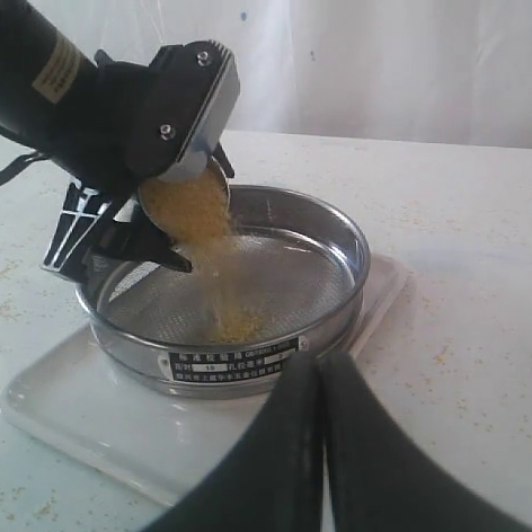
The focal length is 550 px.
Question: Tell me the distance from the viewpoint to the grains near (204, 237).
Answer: 358 mm

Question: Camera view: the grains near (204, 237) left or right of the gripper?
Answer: left

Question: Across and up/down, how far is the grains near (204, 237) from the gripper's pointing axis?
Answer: left 67 mm, down 45 mm

